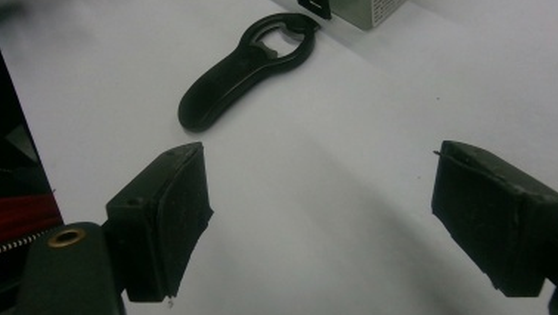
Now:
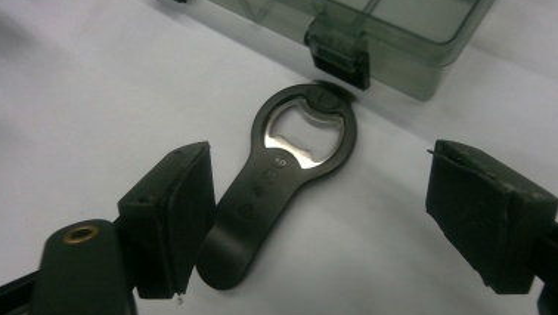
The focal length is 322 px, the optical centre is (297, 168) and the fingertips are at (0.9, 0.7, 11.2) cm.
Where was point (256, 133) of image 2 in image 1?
[244, 36]
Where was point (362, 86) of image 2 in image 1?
[325, 17]
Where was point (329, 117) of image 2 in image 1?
[297, 35]
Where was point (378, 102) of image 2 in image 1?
[335, 30]
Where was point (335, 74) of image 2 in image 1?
[310, 9]
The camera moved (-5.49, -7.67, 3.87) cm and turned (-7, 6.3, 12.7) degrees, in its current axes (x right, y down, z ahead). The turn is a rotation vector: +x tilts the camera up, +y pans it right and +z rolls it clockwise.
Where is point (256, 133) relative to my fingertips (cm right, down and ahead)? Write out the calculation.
In image 1: (244, 36)
Lens distortion: small
Without the rotation = (244, 36) rotated by (7, -6.3, -12.7) degrees = (168, 3)
Parallax in y = 3 - 133 = -130 px
Pixels from centre = 3 - 168 = -165 px
Depth = (focal length × move down - pixels from centre × move ahead) / parallax = (322 × (-7.67) - (-165) × 3.87) / (-130) = (-2469.74 - (-638.55)) / (-130) = -1831.19 / (-130) = 14.1 cm
Right of the camera = (x - centre x) × depth / focal length = (256 - 297) × 14.1 / 322 = -1.8 cm
Down from the camera = (y - centre y) × depth / focal length = (133 - 168) × 14.1 / 322 = -1.5 cm
Offset = (right, down, depth) - fingertips = (-1.8, -1.5, 14.1) - (0.9, 0.7, 11.2) = (-2.7, -2.2, 2.9) cm
Would the fingertips close on that exact spot? no
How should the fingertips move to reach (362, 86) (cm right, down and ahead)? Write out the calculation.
In image 1: (325, 17)
Lens distortion: small
Without the rotation = (325, 17) rotated by (7, -6.3, -12.7) degrees = (250, -33)
Parallax in y = -33 - 86 = -119 px
Pixels from centre = -33 - 168 = -201 px
Depth = (focal length × move down - pixels from centre × move ahead) / parallax = (322 × (-7.67) - (-201) × 3.87) / (-119) = (-2469.74 - (-777.87)) / (-119) = -1691.87 / (-119) = 14.2 cm
Right of the camera = (x - centre x) × depth / focal length = (362 - 297) × 14.2 / 322 = 2.9 cm
Down from the camera = (y - centre y) × depth / focal length = (86 - 168) × 14.2 / 322 = -3.6 cm
Offset = (right, down, depth) - fingertips = (2.9, -3.6, 14.2) - (0.9, 0.7, 11.2) = (2.0, -4.3, 3.0) cm
Would the fingertips close on that exact spot? no
